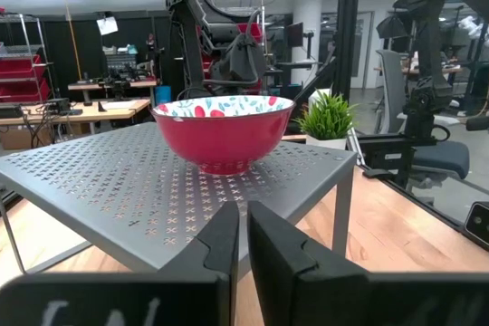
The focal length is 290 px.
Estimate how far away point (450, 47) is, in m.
3.702
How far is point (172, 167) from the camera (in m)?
0.264
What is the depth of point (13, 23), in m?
4.192
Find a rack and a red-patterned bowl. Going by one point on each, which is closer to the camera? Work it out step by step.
Rack: pixel (6, 18), depth: about 397.5 cm
Red-patterned bowl: pixel (224, 130), depth: about 19.4 cm
Comparison: 19.4 < 397.5
Closer to the camera: red-patterned bowl
